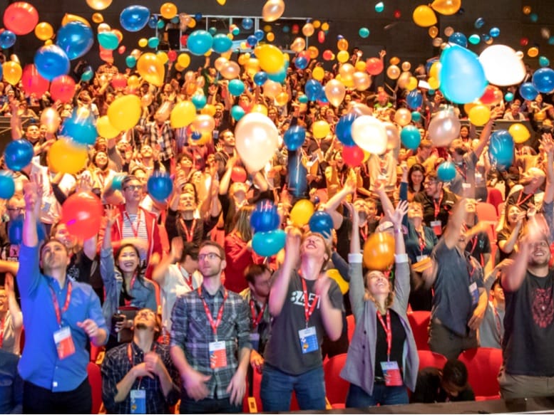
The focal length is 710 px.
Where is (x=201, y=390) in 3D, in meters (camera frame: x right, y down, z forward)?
(-0.30, 0.74, 2.85)

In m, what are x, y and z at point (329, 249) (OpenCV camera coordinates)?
(0.26, 0.21, 3.51)

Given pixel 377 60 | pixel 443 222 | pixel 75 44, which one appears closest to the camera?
pixel 75 44

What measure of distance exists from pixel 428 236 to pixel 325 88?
214cm

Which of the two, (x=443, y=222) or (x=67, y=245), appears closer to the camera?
(x=67, y=245)

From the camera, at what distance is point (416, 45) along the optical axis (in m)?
15.1

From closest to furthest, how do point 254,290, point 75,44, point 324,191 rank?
1. point 254,290
2. point 75,44
3. point 324,191

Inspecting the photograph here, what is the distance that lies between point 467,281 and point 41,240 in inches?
86.6

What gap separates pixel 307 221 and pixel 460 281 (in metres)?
1.01

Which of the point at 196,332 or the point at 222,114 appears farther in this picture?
the point at 222,114

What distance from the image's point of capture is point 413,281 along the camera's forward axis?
169 inches

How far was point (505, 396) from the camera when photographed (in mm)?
3175

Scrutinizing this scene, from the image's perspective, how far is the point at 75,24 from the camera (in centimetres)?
451

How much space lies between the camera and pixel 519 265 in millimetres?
3120

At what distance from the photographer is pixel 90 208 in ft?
12.0

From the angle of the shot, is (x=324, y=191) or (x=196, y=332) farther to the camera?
(x=324, y=191)

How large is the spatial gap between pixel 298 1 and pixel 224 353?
12788 millimetres

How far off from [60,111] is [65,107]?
133 mm

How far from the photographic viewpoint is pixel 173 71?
480 inches

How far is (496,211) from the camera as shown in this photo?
22.2 ft

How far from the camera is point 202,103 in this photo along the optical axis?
6.88m

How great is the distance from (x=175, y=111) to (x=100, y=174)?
0.97 m

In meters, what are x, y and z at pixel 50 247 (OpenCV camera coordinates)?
(-0.97, 0.17, 3.02)
